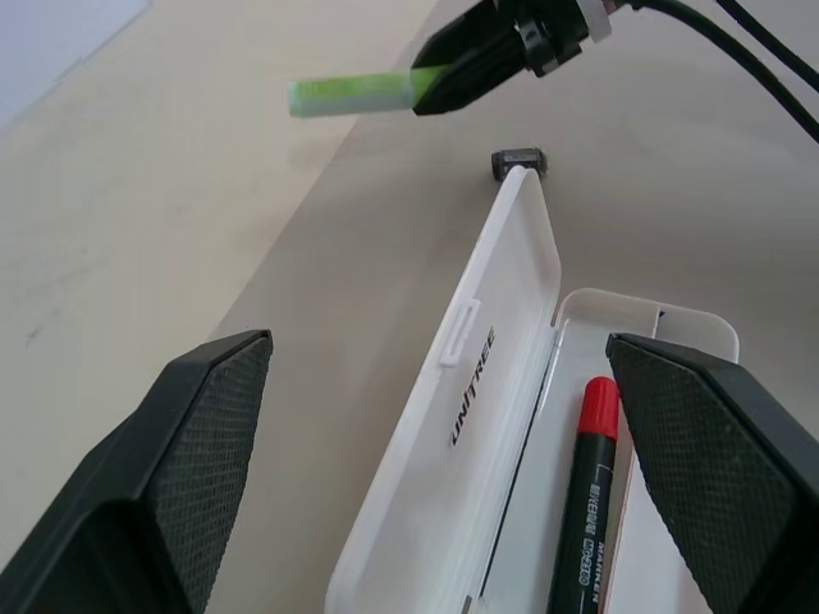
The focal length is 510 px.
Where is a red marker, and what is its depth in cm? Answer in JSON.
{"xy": [581, 549], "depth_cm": 19.1}
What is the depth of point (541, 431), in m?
0.233
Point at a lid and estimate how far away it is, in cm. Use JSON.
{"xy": [448, 444], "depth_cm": 17.0}
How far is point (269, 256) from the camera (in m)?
0.306
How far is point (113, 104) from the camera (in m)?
0.412
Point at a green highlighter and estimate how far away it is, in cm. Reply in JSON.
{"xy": [397, 90], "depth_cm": 26.2}
